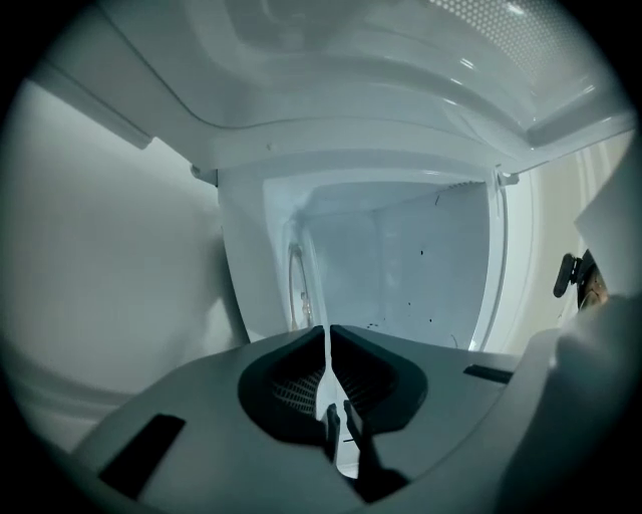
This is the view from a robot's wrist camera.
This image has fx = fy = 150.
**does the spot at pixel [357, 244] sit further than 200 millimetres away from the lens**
Yes

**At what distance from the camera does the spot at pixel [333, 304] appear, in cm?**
About 31.8 centimetres

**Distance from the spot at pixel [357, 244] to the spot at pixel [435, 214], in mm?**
About 167 millimetres

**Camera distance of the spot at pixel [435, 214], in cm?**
About 14.9 centimetres

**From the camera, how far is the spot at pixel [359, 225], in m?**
About 0.295 metres

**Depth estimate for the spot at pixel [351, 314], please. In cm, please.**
About 32.4 centimetres

